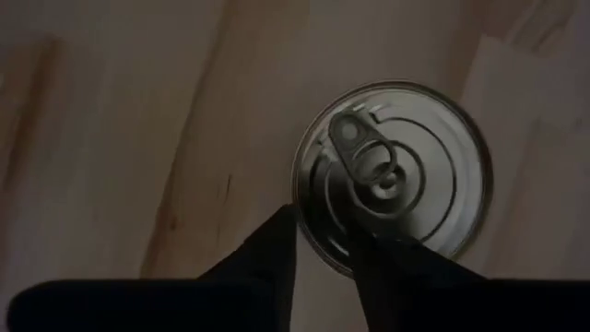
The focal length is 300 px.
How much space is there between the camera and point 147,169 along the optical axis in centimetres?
15.3

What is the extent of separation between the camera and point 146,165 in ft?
0.500

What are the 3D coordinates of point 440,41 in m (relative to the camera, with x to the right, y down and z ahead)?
(0.078, -0.069, 0.161)

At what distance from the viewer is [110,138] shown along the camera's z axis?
0.150 metres

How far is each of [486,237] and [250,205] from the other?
13.5 centimetres

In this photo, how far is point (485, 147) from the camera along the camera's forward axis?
0.542 ft

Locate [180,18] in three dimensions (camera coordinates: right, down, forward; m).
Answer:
(-0.060, -0.076, 0.151)

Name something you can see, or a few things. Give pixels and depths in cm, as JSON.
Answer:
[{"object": "tin", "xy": [396, 175], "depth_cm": 15.8}]

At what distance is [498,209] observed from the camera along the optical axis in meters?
0.168

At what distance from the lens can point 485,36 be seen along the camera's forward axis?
16.3 centimetres

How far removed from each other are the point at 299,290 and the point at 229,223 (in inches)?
2.07

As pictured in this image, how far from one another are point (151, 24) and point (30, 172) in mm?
96

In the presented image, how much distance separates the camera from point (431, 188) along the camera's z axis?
0.160 m

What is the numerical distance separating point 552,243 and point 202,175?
0.203 metres

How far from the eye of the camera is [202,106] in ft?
0.504
